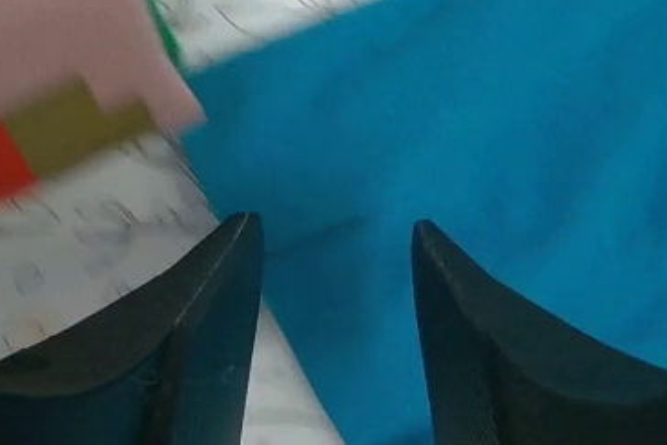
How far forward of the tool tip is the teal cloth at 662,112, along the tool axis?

41 mm

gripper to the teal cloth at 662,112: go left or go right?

right

